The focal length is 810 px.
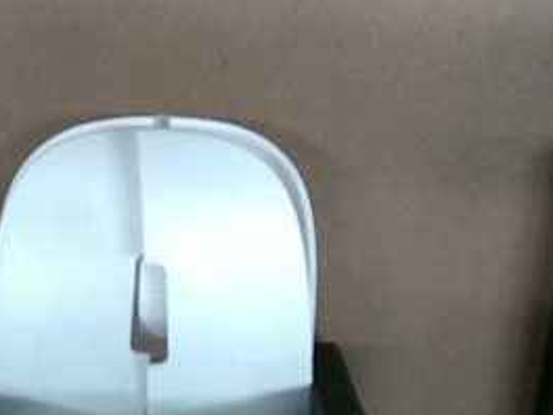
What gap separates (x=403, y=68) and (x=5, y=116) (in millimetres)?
72

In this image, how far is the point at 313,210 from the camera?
0.492 feet

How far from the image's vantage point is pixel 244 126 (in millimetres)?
145

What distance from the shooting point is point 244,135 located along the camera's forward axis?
0.462 ft

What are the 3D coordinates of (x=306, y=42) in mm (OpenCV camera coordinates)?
(5, -29, 142)

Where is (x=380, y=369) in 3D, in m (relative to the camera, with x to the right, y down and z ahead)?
(0.019, 0.030, 0.159)

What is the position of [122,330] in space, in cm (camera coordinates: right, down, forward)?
(-2.6, 2.0, 13.5)

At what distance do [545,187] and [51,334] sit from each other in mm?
91

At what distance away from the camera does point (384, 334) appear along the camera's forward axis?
0.158 metres

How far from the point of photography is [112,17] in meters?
0.138

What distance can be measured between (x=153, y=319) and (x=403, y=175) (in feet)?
0.169

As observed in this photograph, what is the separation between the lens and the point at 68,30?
13.8 cm

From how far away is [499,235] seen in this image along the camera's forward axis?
0.155m

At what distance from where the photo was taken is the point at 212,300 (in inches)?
5.36

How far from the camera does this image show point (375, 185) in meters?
0.150

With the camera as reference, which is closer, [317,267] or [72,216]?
[72,216]

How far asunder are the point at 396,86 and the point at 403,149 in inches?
0.45

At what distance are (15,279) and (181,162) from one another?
3.4 cm

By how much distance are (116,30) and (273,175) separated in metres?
0.038
